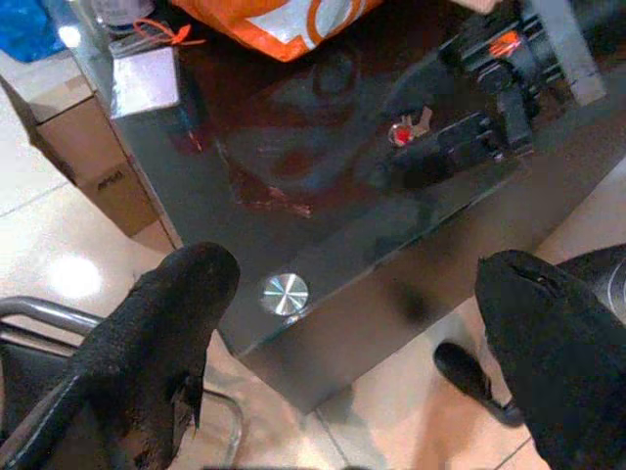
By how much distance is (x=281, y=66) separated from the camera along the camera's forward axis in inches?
13.92

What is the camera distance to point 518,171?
0.957ft

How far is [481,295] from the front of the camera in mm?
98

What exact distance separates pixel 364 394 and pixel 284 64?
0.565 m

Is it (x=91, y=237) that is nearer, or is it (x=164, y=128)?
(x=164, y=128)

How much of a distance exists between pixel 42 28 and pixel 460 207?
52.40 inches

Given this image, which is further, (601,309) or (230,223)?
(230,223)

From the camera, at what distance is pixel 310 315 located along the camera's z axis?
26.5cm

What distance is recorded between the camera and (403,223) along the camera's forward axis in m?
0.281

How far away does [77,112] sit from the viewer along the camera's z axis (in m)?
0.745

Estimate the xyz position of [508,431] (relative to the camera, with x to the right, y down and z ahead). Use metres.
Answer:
(0.324, 0.323, 0.659)

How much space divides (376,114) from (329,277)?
0.480 ft

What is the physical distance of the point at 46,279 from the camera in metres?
0.831

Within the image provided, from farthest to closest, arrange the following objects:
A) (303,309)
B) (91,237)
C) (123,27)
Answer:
(91,237) > (123,27) > (303,309)

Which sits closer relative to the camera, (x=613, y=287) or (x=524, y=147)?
(x=524, y=147)

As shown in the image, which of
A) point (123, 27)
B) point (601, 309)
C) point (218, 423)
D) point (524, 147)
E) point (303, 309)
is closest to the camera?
point (601, 309)

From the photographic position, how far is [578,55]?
0.159m

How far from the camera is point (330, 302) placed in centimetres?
26.6

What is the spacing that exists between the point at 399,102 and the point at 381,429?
562 millimetres

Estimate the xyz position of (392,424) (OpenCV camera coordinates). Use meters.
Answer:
(0.132, 0.318, 0.675)

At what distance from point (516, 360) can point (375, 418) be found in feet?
2.185

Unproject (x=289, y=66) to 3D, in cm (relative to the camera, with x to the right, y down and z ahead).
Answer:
(-2.4, -15.7, 35.3)

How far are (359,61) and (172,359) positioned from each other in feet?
1.112
